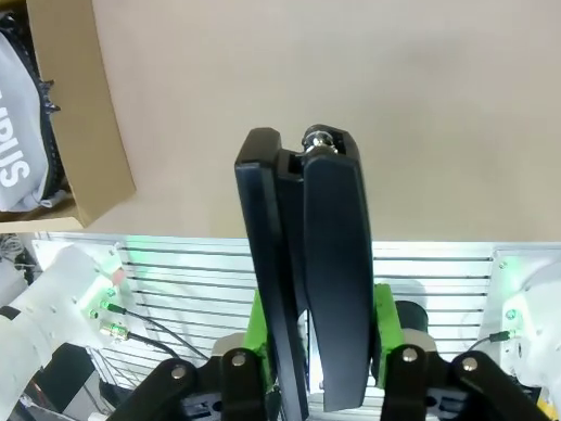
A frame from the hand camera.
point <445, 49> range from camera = 0.262 metres
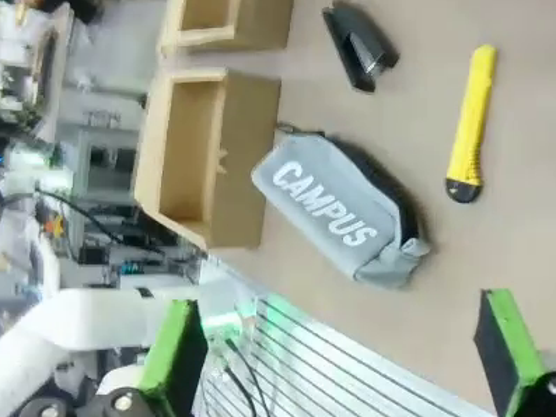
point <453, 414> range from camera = 0.599 metres
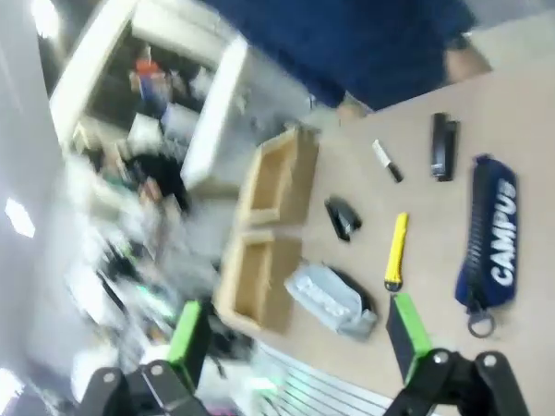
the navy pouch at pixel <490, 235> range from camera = 0.382 metres
